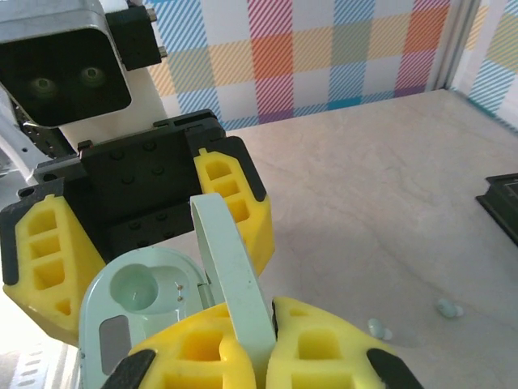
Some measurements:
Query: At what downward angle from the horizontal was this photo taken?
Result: Approximately 44 deg
